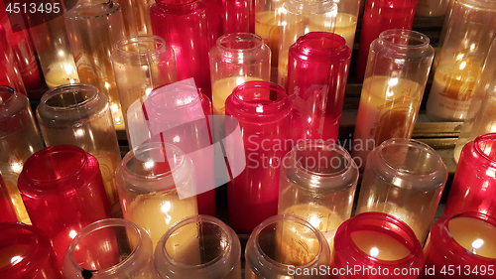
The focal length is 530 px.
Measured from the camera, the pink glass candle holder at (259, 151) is 0.50 metres away.
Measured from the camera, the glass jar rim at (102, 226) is 0.42 metres away.
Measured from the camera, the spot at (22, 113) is 0.53 metres away.
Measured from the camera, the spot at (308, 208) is 0.48 metres away.
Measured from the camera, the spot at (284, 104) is 0.49 metres away.
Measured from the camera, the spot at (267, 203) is 0.54 metres away.
